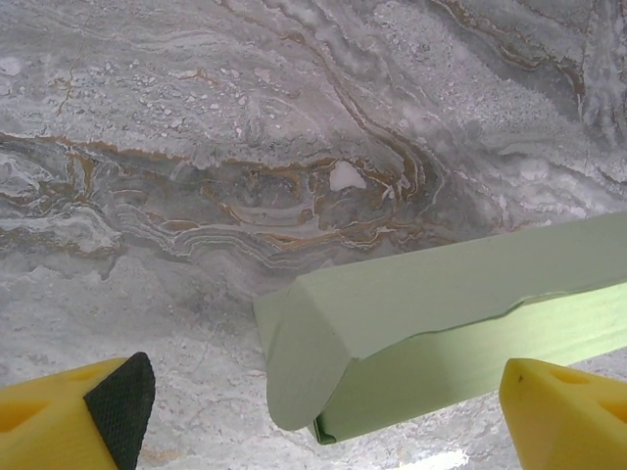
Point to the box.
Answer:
(446, 308)

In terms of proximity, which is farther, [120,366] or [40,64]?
[40,64]

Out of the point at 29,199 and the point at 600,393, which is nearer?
the point at 600,393

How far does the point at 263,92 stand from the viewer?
0.718ft

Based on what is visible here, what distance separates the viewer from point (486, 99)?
25.7cm

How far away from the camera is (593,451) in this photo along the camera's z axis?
62 mm

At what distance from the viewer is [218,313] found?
7.52 inches

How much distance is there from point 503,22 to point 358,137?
0.152 metres

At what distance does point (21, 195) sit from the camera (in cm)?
18.0

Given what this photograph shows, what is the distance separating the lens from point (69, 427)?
0.214 ft

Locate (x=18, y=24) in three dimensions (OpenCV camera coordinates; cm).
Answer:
(-15.2, -10.7, 19.4)

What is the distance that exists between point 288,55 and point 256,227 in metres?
0.107

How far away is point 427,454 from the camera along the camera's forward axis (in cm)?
20.3

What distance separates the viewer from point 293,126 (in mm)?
219

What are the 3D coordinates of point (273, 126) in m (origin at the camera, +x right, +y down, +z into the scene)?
(-0.025, -0.061, 0.217)

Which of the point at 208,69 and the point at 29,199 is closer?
the point at 29,199

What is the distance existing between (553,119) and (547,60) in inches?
1.87
